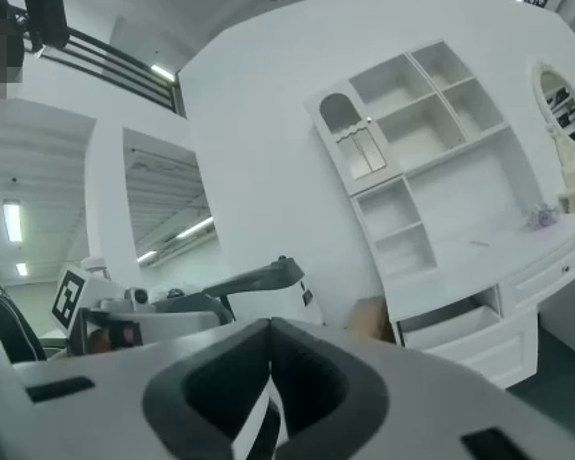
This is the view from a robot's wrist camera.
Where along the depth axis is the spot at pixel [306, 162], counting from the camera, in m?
Approximately 1.357 meters
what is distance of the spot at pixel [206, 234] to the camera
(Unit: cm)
Approximately 426.8 centimeters
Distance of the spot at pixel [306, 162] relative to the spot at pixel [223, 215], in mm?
Approximately 824 millimeters
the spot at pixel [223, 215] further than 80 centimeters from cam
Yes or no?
Yes
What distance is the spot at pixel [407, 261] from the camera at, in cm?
Approximately 111.9 centimeters
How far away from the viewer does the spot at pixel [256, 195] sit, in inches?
Approximately 60.2 inches
